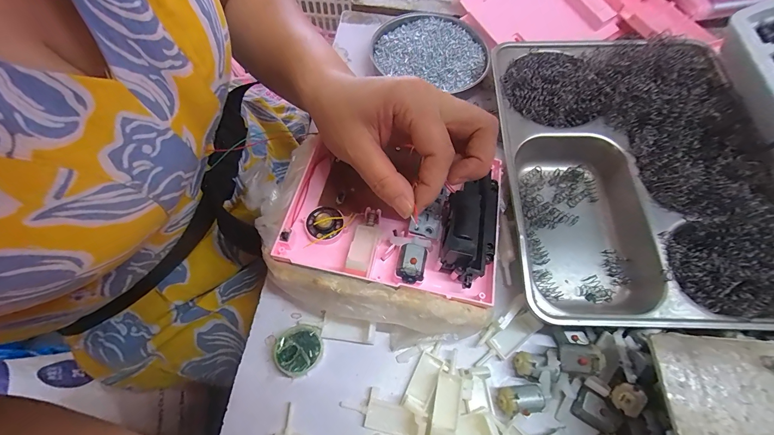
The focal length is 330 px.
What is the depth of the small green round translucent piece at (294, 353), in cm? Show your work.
Endpoints: (297, 324), (297, 377)
Actual size ~ 3.9 cm
Apparent size = 377 - 324 = 53 px
Distance = focal length * actual size / apparent size = 330 * 3.9 / 53 = 24.3 cm
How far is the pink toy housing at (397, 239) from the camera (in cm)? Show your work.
Endpoints: (272, 245), (495, 270)
Actual size ~ 17.5 cm
Apparent size = sqrt((495 - 272)**2 + (270 - 245)**2) = 224 px
Distance = focal length * actual size / apparent size = 330 * 17.5 / 224 = 25.8 cm
